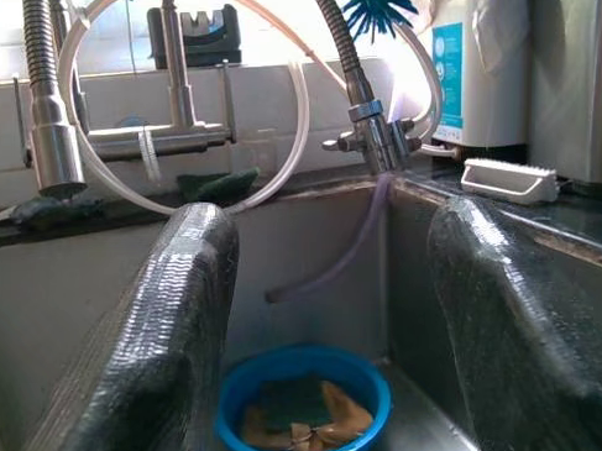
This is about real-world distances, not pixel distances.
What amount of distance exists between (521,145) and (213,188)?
0.298 metres

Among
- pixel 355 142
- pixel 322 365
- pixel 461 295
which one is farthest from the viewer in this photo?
pixel 322 365

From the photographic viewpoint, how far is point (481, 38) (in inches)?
16.88

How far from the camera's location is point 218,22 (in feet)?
1.635

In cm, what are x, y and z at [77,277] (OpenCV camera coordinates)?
(-20.6, 4.7, 45.2)

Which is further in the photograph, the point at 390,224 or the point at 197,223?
the point at 390,224

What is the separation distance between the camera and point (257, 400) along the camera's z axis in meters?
0.505

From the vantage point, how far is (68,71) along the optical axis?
0.416 m

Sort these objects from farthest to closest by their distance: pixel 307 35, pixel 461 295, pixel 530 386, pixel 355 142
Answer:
pixel 307 35, pixel 355 142, pixel 461 295, pixel 530 386

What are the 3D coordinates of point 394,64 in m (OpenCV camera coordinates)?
(0.104, -0.180, 0.544)

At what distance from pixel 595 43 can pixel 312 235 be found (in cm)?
30.2

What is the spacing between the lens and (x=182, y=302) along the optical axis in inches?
2.54

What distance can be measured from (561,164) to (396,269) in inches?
7.64

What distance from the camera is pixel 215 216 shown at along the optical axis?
0.095 metres

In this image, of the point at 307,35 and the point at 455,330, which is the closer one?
the point at 455,330

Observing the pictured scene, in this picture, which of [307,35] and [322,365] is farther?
[322,365]

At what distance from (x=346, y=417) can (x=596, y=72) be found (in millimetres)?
364

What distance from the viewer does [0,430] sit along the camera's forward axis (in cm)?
46.0

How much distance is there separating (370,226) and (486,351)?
0.461 m

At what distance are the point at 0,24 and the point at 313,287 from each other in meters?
0.410

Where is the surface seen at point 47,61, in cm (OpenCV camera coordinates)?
(-13.8, -8.9, 26.1)

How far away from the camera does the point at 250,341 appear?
20.84 inches

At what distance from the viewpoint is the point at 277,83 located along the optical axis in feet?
1.719
